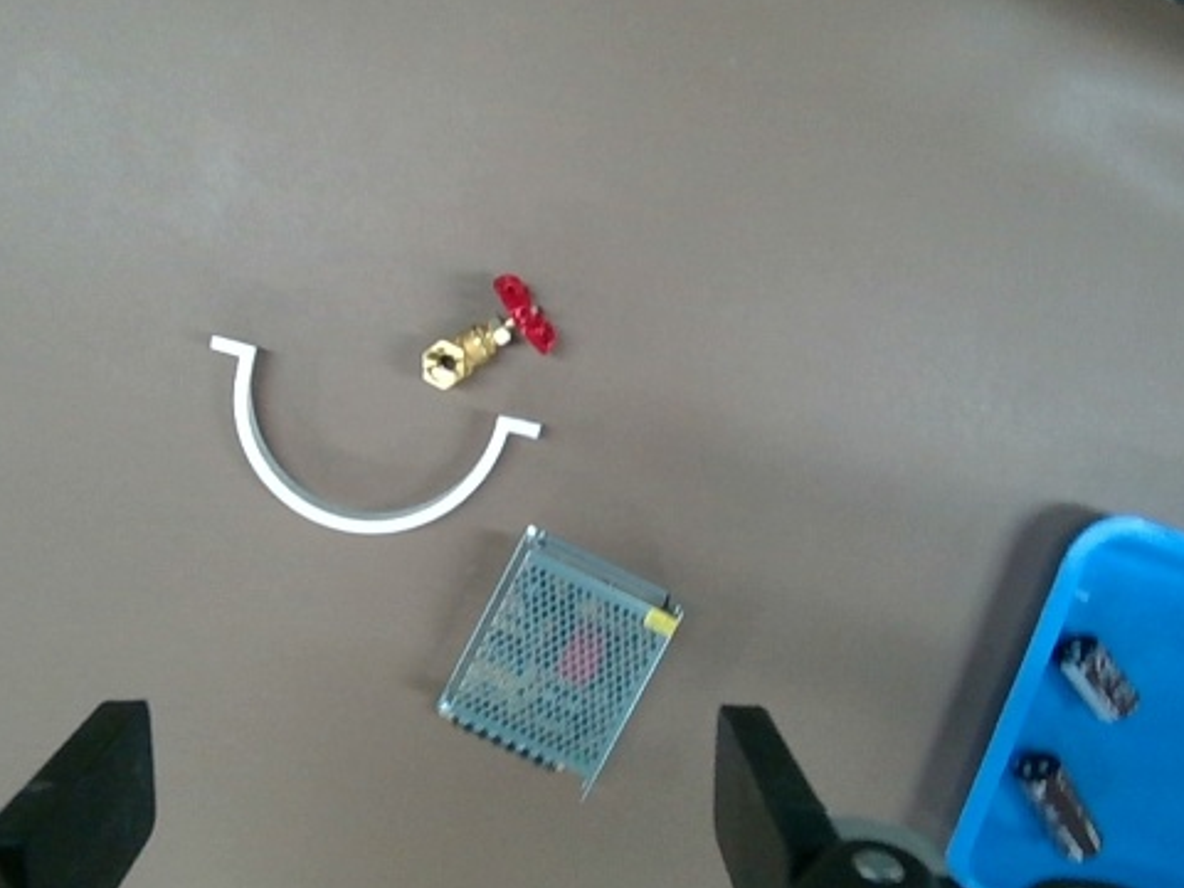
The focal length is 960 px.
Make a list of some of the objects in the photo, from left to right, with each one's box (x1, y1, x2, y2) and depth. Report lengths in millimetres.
- white curved plastic handle: [210, 335, 543, 535]; 558 mm
- brass valve: [422, 274, 557, 390]; 563 mm
- metal mesh power supply: [439, 525, 681, 794]; 560 mm

